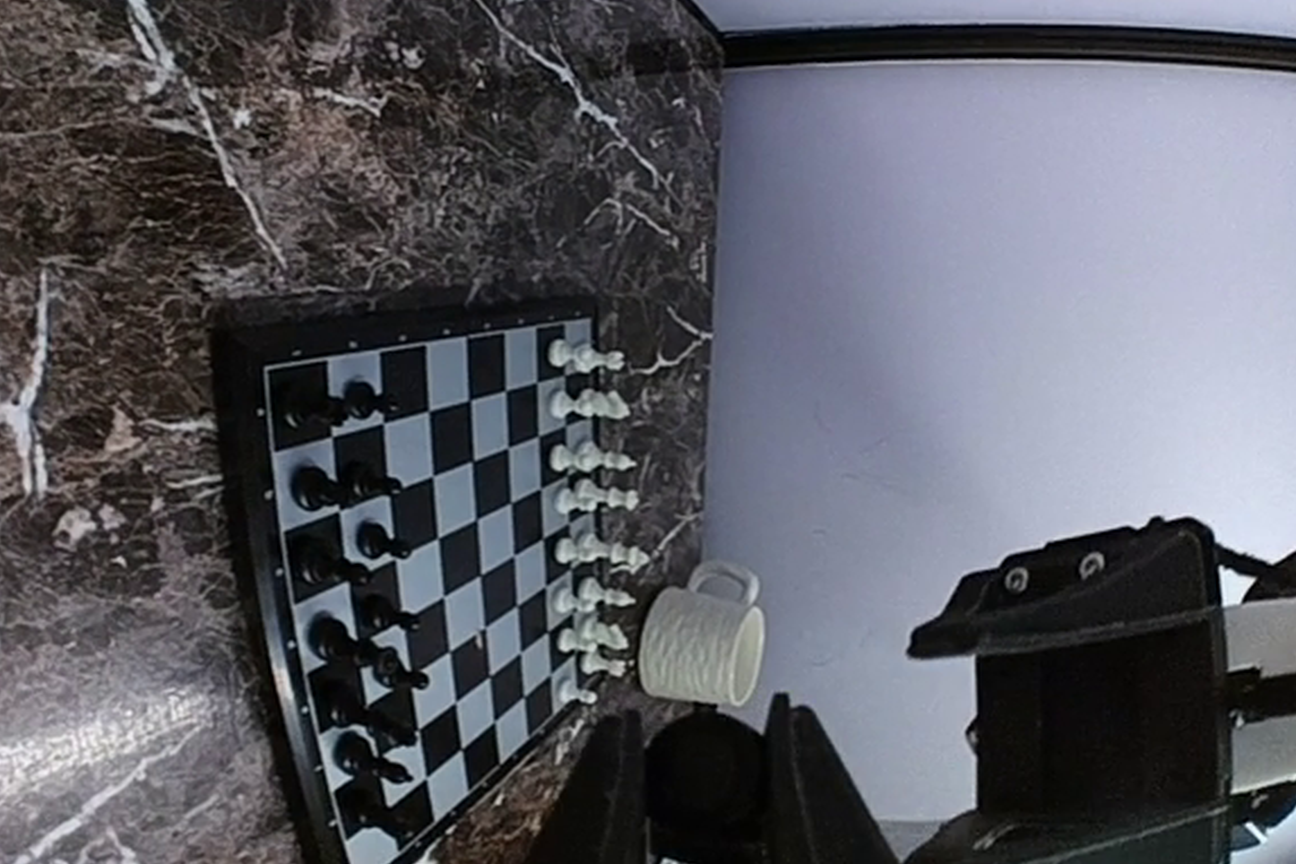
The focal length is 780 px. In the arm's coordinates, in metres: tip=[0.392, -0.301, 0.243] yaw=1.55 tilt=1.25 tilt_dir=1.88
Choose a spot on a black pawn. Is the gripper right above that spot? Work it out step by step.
Black pawn: pixel (374, 541)
Spot straight below the gripper: (4, 496)
Offset right in the picture: about 0.146 m
Offset up in the picture: about -0.053 m
Picture right, in the arm's axes = (cos(yaw), sin(yaw)) = (cos(1.55), sin(1.55)) = (0.021, 1.000)
Picture up, in the arm's axes = (-sin(yaw), cos(yaw)) = (-1.000, 0.021)
Move = offset right * picture right + offset up * picture up = 0.146 * (0.021, 1.000) + (-0.053) * (-1.000, 0.021) = (0.056, 0.145) m
Goal = tip + move = (0.392, -0.301) + (0.056, 0.145) = (0.448, -0.156) m
Length of the move = sqrt(0.056^2 + 0.145^2) = 0.155 m
Lined up (within 0.02 m)? 0.155 >= 0.02, so no
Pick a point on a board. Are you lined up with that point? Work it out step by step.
Board: pixel (469, 430)
Spot straight below the gripper: (4, 496)
Offset right in the picture: about 0.229 m
Offset up in the picture: about -0.022 m (as if seen from straight overhead; perspective puts the point's pixel above the landing spot)
Picture right, in the arm's axes = (cos(yaw), sin(yaw)) = (cos(1.55), sin(1.55)) = (0.021, 1.000)
Picture up, in the arm's axes = (-sin(yaw), cos(yaw)) = (-1.000, 0.021)
Move = offset right * picture right + offset up * picture up = 0.229 * (0.021, 1.000) + (-0.022) * (-1.000, 0.021) = (0.027, 0.229) m
Goal = tip + move = (0.392, -0.301) + (0.027, 0.229) = (0.419, -0.072) m
Length of the move = sqrt(0.027^2 + 0.229^2) = 0.231 m
Lined up (within 0.02 m)? 0.231 >= 0.02, so no
